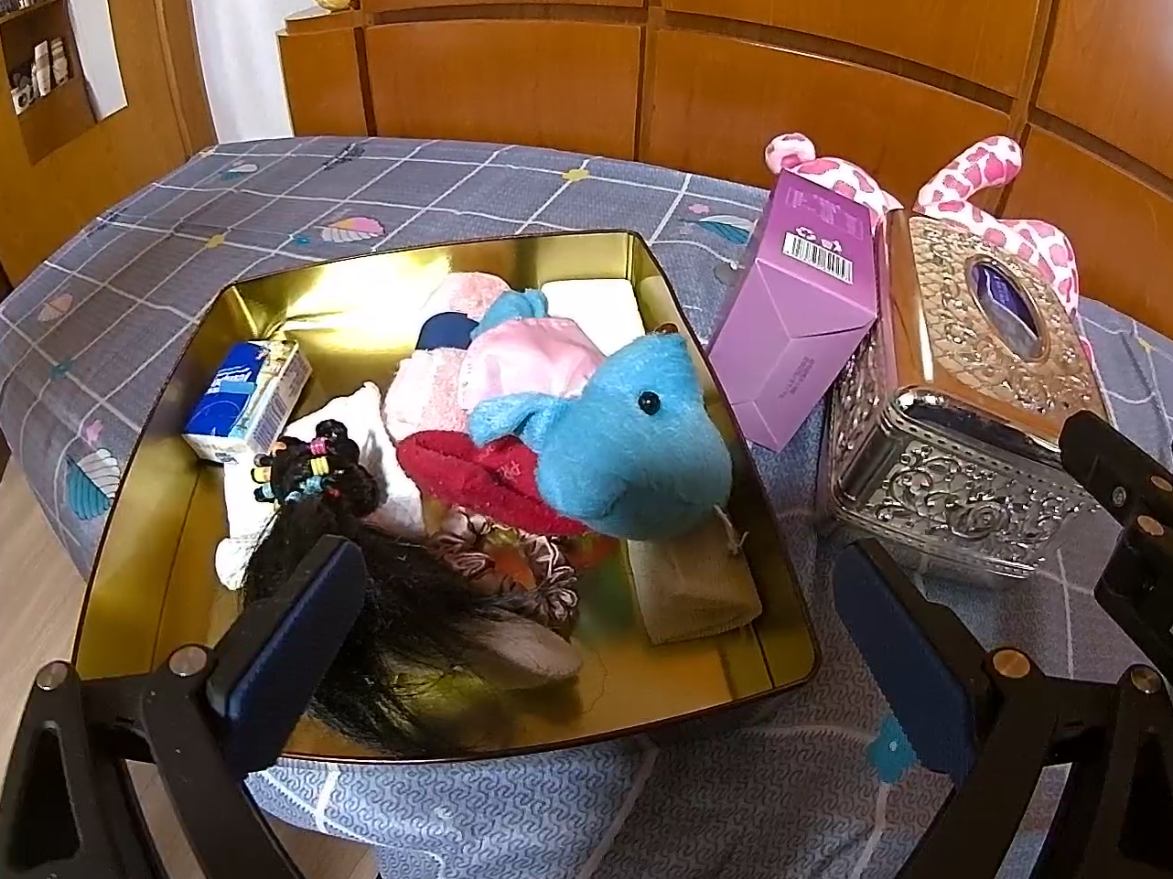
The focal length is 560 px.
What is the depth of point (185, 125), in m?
1.360
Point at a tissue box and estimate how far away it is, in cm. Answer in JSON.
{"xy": [249, 399], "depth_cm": 25.6}
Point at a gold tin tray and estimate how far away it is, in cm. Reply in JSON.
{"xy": [153, 597], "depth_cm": 18.8}
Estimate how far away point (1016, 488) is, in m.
0.167
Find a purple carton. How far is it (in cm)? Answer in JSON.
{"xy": [803, 304], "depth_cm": 22.4}
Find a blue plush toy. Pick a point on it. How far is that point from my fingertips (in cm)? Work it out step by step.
Where the fingertips would meet: pixel (597, 520), depth ~ 13.1 cm
Blue plush toy: pixel (630, 456), depth ~ 17.2 cm
Forward = object depth - fingertip depth = 17.2 - 13.1 = 4.1 cm
Right of the fingertips ~ 1.0 cm
Down from the fingertips ~ -0.9 cm
Straight-line distance = sqrt(forward**2 + right**2 + down**2) = sqrt(4.1**2 + 1.0**2 + (-0.9)**2) = 4.3 cm
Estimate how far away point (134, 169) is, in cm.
122.7
